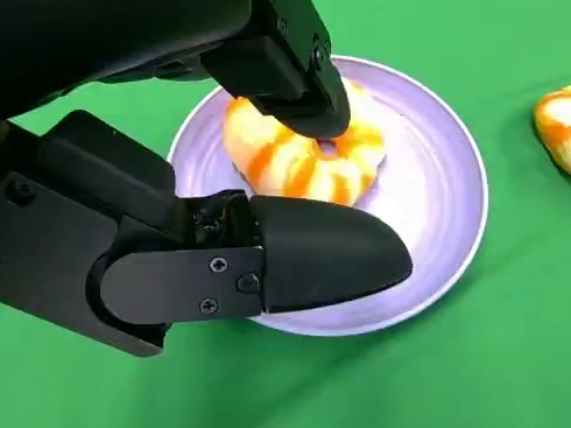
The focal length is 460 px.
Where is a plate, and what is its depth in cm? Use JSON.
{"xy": [429, 193], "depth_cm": 29.7}
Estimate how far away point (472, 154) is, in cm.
29.0
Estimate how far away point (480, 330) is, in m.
0.254
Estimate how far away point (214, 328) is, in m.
0.267
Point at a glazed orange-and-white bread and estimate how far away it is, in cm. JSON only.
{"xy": [281, 162], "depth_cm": 26.4}
